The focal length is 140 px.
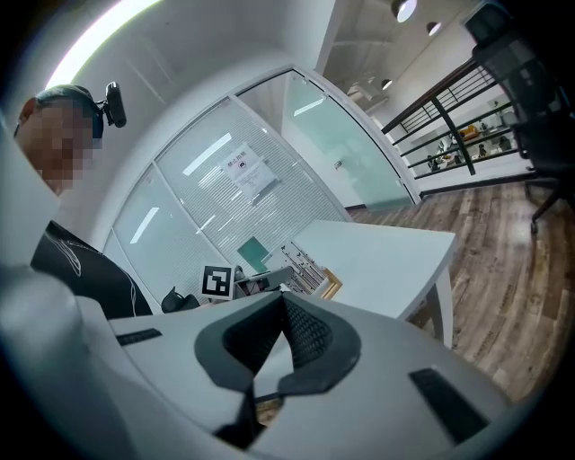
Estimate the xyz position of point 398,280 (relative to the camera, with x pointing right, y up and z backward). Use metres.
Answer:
(0.208, -0.100, -0.198)

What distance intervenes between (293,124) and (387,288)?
282.4 cm

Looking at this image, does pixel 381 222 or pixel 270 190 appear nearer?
pixel 270 190

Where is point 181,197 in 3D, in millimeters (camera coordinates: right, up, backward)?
(-1025, 292, -1137)

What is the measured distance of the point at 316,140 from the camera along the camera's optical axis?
2072 millimetres

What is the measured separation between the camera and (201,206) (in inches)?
45.48

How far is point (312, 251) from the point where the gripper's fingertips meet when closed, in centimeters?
55.2

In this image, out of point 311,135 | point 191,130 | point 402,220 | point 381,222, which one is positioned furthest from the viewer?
point 311,135

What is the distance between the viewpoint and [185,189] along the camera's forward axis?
1.137 meters

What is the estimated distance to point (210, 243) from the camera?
117.2cm

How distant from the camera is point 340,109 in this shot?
1.282 m

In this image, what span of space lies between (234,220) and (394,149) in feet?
6.555

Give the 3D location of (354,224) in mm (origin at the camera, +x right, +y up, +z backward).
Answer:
(286, 10, -527)

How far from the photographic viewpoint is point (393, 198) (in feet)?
5.377

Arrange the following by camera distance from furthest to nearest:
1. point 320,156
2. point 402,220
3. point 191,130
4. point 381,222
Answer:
point 320,156 → point 381,222 → point 402,220 → point 191,130

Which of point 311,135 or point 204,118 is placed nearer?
point 204,118

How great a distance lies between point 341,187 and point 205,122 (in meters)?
2.404

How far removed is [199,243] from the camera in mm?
1165

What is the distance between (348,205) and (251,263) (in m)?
2.486

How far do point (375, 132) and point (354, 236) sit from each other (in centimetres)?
159.5

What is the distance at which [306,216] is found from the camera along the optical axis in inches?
48.08

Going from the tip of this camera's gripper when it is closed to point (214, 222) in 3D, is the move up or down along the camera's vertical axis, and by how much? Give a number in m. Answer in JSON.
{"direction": "up", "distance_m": 0.092}

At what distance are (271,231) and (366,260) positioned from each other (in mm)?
954

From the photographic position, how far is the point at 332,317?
0.233 ft

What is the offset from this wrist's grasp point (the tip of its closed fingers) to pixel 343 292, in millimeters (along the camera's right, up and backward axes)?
(142, -100, -177)

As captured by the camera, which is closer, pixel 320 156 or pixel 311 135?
pixel 311 135

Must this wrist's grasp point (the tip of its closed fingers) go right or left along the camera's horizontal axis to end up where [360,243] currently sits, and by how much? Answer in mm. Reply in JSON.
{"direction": "right", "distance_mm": 240}
